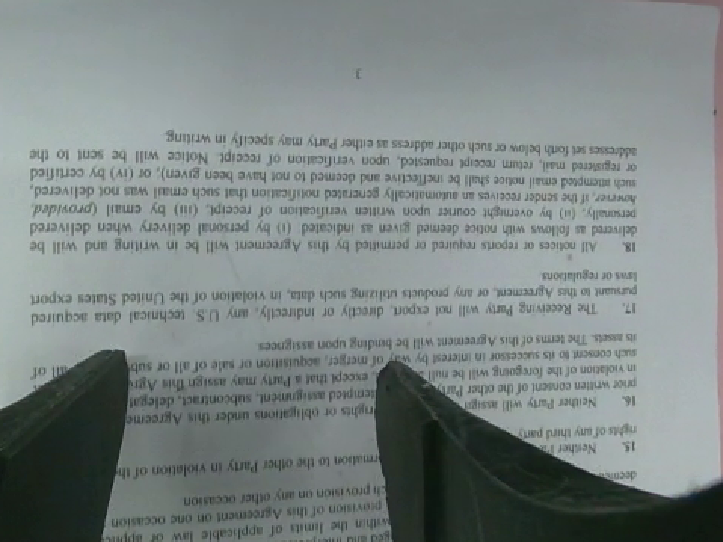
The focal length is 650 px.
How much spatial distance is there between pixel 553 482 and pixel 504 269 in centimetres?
10.8

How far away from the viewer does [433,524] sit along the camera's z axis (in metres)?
0.09

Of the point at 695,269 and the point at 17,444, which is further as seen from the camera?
the point at 695,269

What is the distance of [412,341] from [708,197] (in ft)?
0.32

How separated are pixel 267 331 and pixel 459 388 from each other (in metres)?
0.05

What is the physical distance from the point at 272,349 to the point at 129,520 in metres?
0.06

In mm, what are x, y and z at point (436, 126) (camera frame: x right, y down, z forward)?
(19, -38, 178)

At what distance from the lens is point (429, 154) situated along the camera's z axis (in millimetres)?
177

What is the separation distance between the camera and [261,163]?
16.4 cm

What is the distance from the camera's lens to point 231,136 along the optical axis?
0.533 feet

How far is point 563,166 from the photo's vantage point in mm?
188

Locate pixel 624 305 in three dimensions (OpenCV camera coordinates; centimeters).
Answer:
(7.2, 1.0, 19.2)

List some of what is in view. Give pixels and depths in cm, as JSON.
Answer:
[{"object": "files", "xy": [320, 130], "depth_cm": 16.9}]

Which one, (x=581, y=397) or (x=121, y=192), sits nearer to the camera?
(x=121, y=192)

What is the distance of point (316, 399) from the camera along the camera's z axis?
166mm

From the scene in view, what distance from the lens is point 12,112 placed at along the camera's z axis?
0.15 meters

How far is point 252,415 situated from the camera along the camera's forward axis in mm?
162

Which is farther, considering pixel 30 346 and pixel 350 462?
pixel 350 462
